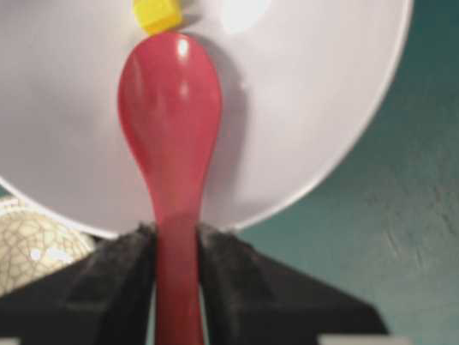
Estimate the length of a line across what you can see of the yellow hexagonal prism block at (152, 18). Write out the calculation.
Real size ≈ 1.7 cm
Opposite edges: (135, 18), (182, 18)
Size in the image = 182 - 135 = 47 px
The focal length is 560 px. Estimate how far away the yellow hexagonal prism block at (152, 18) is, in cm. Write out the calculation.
Depth = focal length · real size / size in the image = 560 · 1.7 / 47 = 20.3 cm
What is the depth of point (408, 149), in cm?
21.8
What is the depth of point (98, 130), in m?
0.212
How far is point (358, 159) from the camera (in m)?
0.224
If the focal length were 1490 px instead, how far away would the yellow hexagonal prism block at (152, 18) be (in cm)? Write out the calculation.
Depth = focal length · real size / size in the image = 1490 · 1.7 / 47 = 53.9 cm
